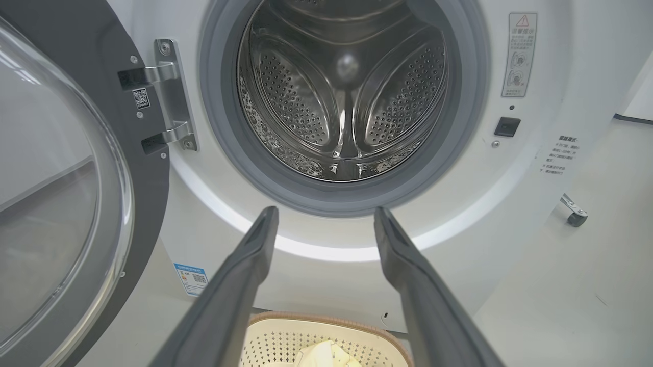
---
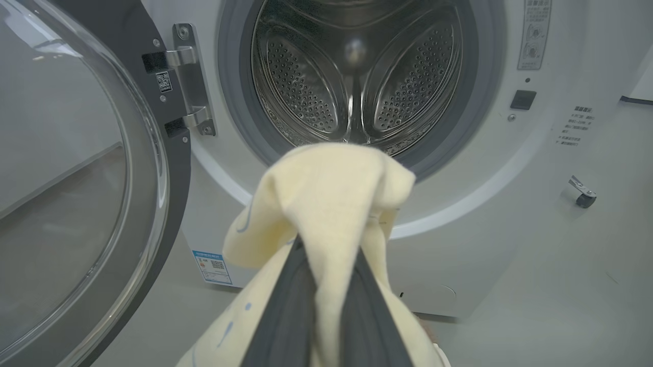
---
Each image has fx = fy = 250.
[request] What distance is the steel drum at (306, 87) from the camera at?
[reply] 32.5 cm
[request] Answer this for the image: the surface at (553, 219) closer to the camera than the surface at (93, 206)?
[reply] No
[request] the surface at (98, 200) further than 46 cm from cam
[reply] No
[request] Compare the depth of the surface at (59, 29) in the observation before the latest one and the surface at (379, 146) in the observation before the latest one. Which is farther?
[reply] The surface at (379, 146) in the observation before the latest one
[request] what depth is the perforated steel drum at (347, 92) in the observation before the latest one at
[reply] 30.7 cm
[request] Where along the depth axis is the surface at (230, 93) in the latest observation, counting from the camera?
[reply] 30.3 cm
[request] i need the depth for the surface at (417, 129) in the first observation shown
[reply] 30.1 cm
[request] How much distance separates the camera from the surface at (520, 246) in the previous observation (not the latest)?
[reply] 32.7 cm
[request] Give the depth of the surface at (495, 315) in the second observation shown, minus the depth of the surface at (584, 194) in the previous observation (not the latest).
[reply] -50.3 cm
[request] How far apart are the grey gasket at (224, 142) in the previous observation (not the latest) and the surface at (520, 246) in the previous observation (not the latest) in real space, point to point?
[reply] 40.8 cm
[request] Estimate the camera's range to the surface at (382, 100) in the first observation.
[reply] 30.0 cm
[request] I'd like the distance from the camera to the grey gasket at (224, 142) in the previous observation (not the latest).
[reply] 32.1 cm
